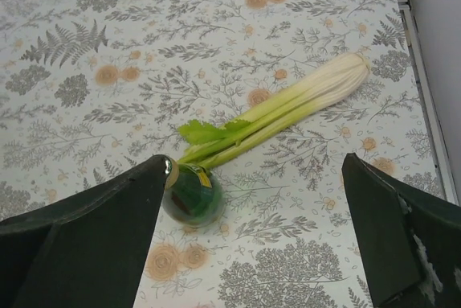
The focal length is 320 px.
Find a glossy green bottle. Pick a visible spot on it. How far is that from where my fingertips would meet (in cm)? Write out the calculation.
Where the fingertips would meet: pixel (254, 164), depth ≈ 14.9 cm
Glossy green bottle: pixel (193, 202), depth ≈ 31.5 cm
Forward = object depth - fingertip depth = 31.5 - 14.9 = 16.6 cm
Right of the fingertips ≈ -6.2 cm
Down from the fingertips ≈ 6.0 cm
Straight-line distance = sqrt(forward^2 + right^2 + down^2) = sqrt(16.6^2 + (-6.2)^2 + 6.0^2) = 18.7 cm
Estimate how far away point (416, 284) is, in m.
0.081
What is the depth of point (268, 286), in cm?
38.8
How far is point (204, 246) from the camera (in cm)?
41.1
